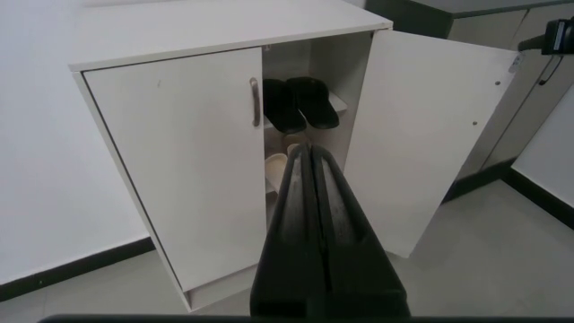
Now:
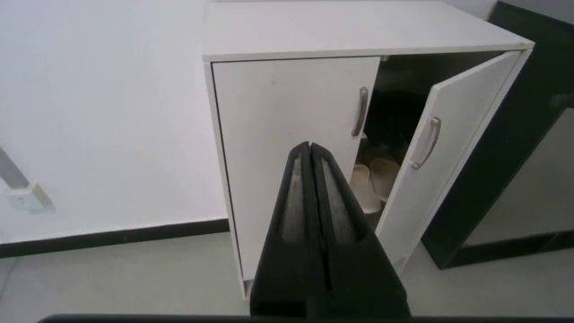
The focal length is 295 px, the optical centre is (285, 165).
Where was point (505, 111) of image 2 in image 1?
hidden
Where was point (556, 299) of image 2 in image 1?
[468, 241]
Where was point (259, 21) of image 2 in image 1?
[138, 24]
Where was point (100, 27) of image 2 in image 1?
out of view
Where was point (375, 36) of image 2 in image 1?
[255, 28]
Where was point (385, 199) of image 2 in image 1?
hidden
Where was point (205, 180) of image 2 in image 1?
[127, 199]
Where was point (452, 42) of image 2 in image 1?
[326, 27]
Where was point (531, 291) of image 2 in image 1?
[449, 239]
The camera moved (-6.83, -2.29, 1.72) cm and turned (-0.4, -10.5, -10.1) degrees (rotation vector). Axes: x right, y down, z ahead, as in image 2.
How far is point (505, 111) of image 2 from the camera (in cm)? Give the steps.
Match in image 1: hidden, so can't triangulate
Estimated depth ≈ 76.4 cm
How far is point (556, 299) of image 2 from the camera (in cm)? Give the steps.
Match in image 1: (468, 241)
Lens distortion: small
With the camera's turn undone = (468, 241) rotated by (0.4, 10.5, 10.1) degrees = (533, 290)
Shift in x = 533 - 556 = -23 px
Pixels from centre = 533 - 285 = 248 px
Depth = (focal length · move right - pixels from centre · move ahead) / shift = (295 · (-6.83) - 248 · 1.72) / (-23) = (-2014.85 - 426.56) / (-23) = -2441.41 / (-23) = 106.1 cm
